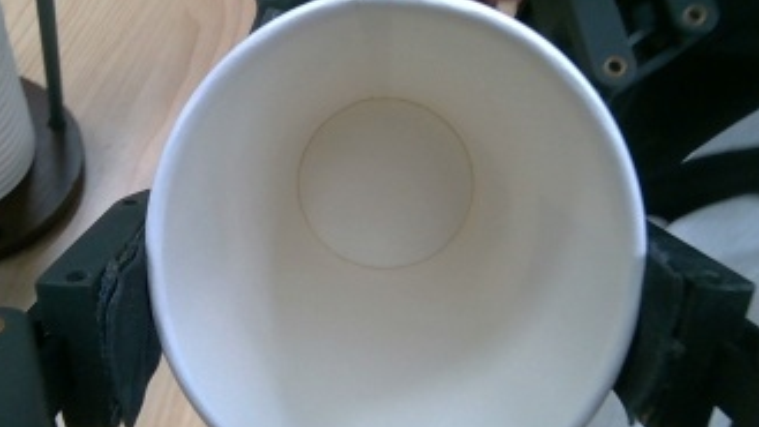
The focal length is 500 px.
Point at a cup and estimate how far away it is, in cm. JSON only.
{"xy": [386, 236], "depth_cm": 12.3}
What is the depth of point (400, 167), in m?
0.115
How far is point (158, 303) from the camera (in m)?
0.077
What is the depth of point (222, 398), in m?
0.079
